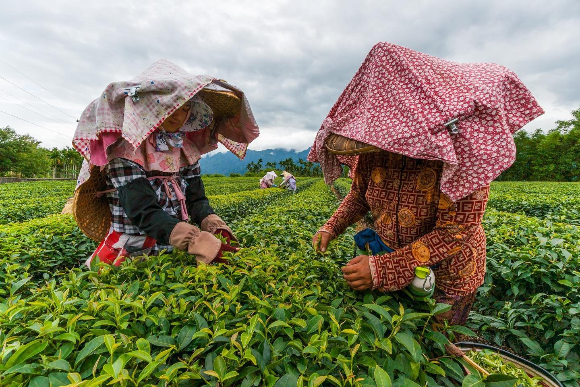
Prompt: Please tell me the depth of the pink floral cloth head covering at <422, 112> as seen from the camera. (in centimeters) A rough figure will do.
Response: 88 centimeters

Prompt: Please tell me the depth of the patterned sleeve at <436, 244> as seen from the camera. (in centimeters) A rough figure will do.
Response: 102 centimeters

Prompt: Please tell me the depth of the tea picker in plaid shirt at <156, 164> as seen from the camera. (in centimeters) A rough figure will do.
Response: 131 centimeters

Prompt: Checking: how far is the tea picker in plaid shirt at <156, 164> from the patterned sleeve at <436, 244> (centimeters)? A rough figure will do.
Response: 107 centimeters

